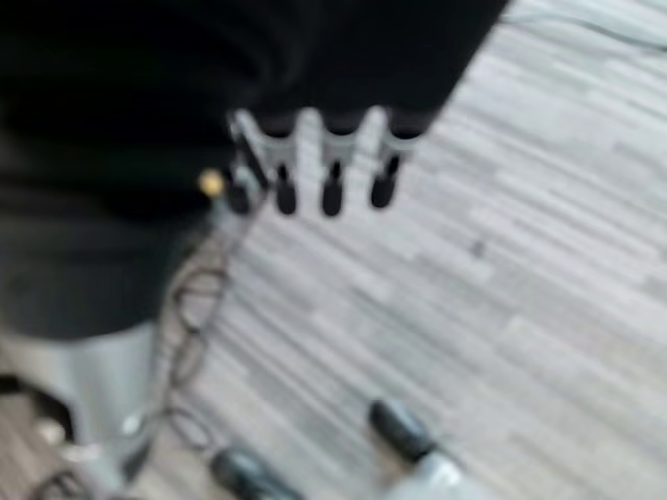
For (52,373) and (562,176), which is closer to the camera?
(52,373)

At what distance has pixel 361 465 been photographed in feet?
1.968

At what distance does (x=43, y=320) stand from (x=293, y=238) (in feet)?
2.087

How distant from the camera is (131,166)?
0.084m

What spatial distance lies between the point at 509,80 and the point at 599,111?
21.5 centimetres

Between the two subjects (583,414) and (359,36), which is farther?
(583,414)

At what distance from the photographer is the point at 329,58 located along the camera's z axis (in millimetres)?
72

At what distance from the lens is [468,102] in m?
0.804

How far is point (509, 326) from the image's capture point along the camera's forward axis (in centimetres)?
63.7

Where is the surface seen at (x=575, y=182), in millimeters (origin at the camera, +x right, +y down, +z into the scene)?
(553, -181, 709)

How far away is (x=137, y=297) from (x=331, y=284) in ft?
1.909

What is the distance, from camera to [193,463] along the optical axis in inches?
24.39

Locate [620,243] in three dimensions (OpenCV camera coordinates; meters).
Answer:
(0.604, -0.047, 0.657)

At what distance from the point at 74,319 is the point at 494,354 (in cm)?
67.0

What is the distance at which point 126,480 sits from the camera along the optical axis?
253 millimetres

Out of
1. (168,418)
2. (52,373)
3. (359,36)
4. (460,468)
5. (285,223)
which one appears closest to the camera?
(359,36)

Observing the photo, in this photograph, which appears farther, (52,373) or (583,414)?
(583,414)

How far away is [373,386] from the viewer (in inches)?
25.04

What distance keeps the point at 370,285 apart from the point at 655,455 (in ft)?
1.830

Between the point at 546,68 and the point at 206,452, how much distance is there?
3.821ft

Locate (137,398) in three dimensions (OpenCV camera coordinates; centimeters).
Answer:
(-11.2, 8.1, 20.2)

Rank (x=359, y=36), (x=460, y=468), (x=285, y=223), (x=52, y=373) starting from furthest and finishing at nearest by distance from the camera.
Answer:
(x=285, y=223)
(x=460, y=468)
(x=52, y=373)
(x=359, y=36)

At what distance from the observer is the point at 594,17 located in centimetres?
85.0
